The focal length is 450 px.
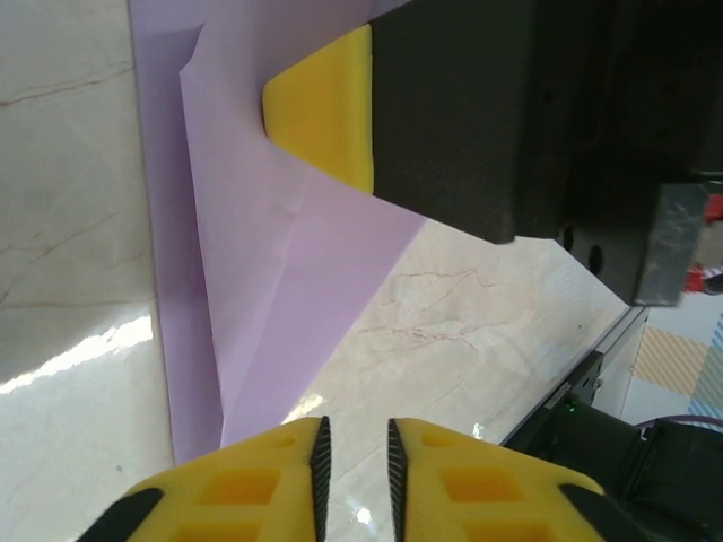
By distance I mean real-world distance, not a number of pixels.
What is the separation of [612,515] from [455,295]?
0.17 meters

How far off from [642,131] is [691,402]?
2.342ft

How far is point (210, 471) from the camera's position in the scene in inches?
2.67

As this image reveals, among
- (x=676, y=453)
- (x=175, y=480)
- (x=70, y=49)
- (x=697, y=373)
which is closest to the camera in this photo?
(x=175, y=480)

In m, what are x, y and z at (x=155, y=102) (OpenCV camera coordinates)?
(-0.046, -0.039, 0.101)

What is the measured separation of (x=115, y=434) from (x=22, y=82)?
8.6 centimetres

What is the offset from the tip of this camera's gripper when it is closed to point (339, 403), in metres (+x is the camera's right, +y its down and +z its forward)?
(-0.007, 0.018, 0.088)

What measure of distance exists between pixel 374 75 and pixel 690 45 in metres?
0.05

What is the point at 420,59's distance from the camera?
0.09m

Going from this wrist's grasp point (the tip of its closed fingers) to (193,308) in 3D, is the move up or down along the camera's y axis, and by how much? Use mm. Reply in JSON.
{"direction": "up", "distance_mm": 25}

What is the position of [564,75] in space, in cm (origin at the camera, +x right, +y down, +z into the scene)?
(4.2, -4.0, 8.9)

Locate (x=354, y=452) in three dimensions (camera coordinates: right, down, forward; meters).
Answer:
(0.000, 0.081, 0.199)

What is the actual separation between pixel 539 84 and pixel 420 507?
0.08 m

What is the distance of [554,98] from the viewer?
9.1cm

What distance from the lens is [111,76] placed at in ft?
0.31

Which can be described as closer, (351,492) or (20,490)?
(20,490)

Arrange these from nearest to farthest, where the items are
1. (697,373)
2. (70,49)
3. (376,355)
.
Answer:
(70,49) < (376,355) < (697,373)

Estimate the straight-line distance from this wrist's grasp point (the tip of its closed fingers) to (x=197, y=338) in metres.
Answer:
0.06

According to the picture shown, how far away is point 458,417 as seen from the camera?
267mm

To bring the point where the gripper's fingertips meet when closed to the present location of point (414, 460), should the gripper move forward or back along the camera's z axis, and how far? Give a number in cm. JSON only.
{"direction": "back", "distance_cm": 2.2}

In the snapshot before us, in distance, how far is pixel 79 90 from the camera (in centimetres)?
9.0

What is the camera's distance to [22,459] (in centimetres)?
10.2

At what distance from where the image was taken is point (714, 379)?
1.929ft

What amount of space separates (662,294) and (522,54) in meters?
0.05

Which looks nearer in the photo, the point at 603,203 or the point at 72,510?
the point at 603,203

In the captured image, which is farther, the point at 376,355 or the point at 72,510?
the point at 376,355

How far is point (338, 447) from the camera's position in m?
0.19
